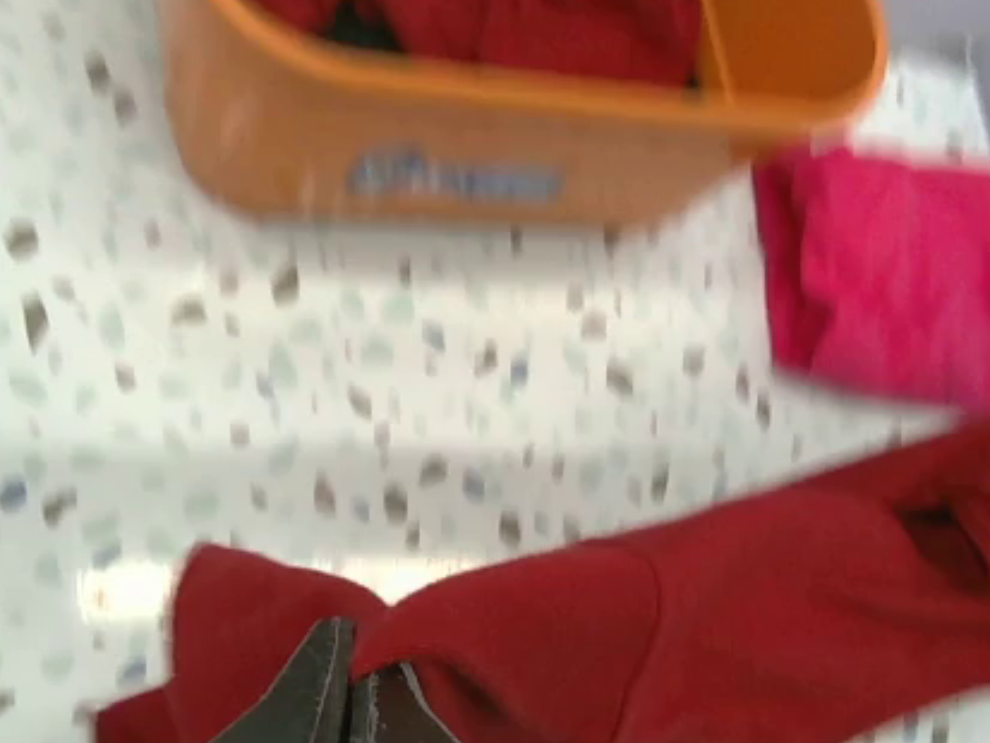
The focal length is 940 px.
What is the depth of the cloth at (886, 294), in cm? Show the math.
Real size ≈ 17.5 cm
Endpoints: (872, 159), (897, 397)
Size in pixels = sqrt((897 - 872)^2 + (397 - 159)^2) = 239 px
Depth = focal length * real size / size in pixels = 940 * 17.5 / 239 = 68.8 cm
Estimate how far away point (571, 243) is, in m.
0.60
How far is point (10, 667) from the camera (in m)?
0.43
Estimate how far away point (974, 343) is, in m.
0.67
